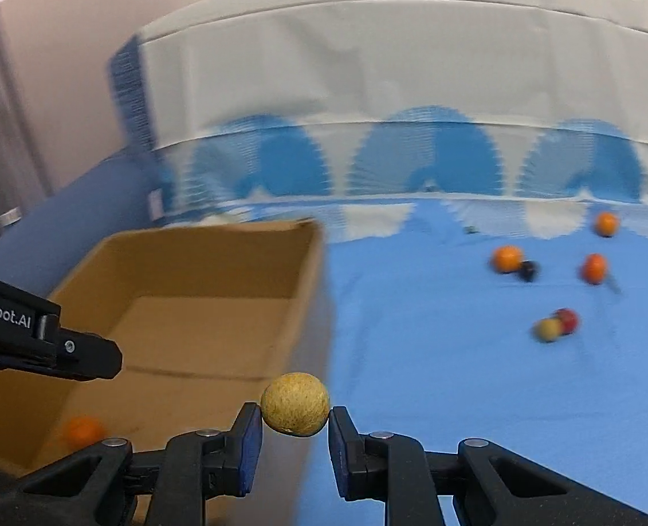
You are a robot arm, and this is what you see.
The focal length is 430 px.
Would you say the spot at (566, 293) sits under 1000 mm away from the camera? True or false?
true
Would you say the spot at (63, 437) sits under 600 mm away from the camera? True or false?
true
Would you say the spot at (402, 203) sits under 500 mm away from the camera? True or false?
false
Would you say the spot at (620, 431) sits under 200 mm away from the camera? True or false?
false
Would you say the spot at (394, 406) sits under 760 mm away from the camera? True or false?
true
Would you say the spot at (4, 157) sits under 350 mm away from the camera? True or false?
false
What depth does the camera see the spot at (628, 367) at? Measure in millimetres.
366 mm
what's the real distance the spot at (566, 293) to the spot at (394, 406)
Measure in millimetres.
277 mm
